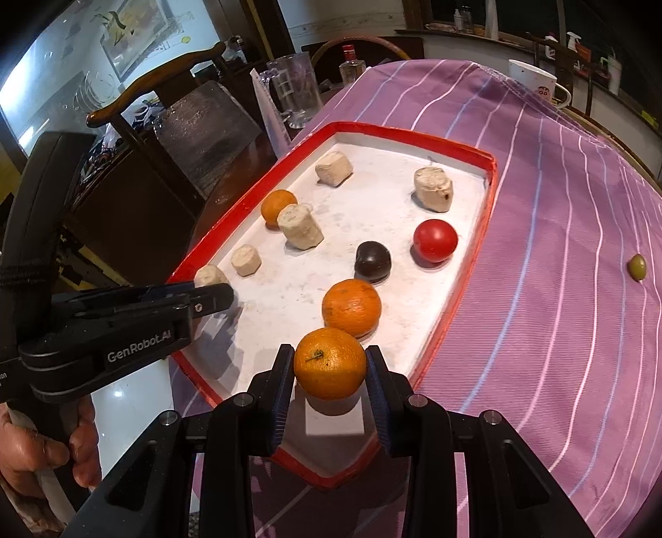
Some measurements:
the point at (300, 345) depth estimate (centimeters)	11
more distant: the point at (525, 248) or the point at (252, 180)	point at (252, 180)
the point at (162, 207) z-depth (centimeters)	83
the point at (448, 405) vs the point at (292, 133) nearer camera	point at (448, 405)
